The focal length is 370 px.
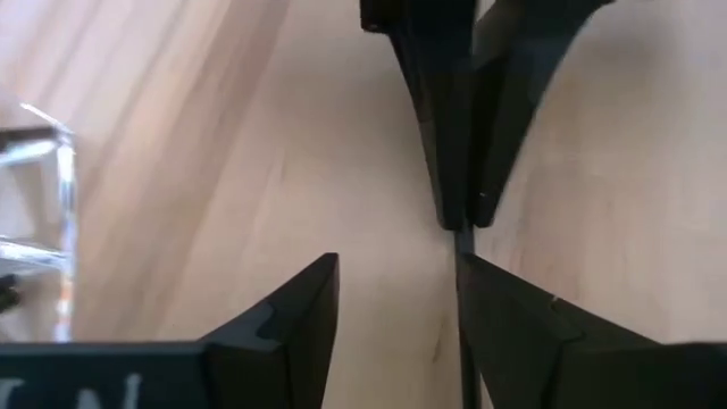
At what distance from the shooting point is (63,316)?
0.419 ft

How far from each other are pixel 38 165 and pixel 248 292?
10.6cm

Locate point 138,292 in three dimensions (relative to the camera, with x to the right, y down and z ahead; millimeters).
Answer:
(-80, 30, 128)

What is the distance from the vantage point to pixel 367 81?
147mm

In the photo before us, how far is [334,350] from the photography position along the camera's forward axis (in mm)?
117

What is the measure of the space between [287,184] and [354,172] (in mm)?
25

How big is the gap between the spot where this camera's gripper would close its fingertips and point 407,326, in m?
0.021

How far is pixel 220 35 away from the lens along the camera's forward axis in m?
0.161

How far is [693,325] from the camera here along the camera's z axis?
11.1 cm

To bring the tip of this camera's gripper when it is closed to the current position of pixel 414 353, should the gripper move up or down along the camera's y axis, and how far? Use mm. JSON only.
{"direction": "down", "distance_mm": 27}

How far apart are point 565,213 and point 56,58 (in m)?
0.223

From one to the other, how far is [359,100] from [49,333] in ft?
0.454

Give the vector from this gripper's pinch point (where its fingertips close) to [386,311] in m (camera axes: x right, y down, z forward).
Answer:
(-0.004, 0.015, 0.010)

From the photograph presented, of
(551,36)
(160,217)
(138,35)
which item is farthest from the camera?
(138,35)

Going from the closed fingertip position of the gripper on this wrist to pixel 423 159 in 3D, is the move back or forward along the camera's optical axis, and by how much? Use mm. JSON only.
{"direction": "forward", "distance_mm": 25}

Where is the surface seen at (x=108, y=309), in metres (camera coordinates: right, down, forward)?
(-0.090, 0.035, 0.127)

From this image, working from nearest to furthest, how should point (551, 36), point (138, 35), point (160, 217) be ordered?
point (551, 36) → point (160, 217) → point (138, 35)

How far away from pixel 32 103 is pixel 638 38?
9.97 inches

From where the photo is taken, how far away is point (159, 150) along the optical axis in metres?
0.145

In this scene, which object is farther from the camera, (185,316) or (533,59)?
(185,316)

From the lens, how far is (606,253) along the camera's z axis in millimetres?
120

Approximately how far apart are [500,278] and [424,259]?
0.137 feet

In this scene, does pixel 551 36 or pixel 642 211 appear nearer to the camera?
pixel 551 36

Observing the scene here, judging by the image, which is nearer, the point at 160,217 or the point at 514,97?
the point at 514,97

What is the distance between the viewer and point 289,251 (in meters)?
0.129

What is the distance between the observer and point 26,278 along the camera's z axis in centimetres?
13.3

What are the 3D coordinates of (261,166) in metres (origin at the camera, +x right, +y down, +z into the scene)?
(-0.040, -0.016, 0.139)
